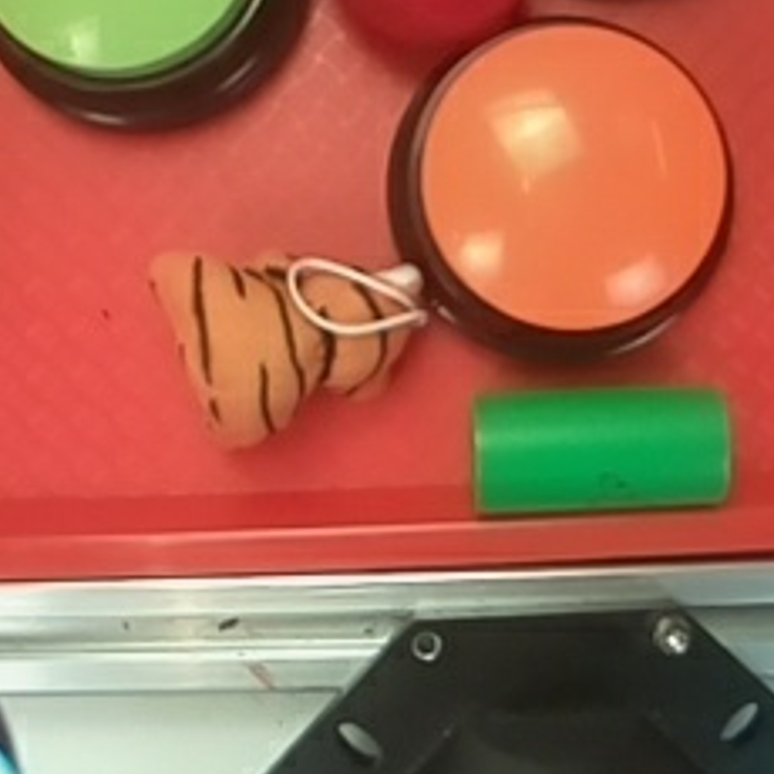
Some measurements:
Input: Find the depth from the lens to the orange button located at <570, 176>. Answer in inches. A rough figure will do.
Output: Maybe 10 in.
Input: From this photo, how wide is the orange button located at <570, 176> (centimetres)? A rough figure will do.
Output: I'd say 8 cm.
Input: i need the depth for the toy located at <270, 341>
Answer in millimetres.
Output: It's roughly 250 mm from the lens.
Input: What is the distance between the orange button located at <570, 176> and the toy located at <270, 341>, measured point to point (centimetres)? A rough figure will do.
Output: I'd say 8 cm.
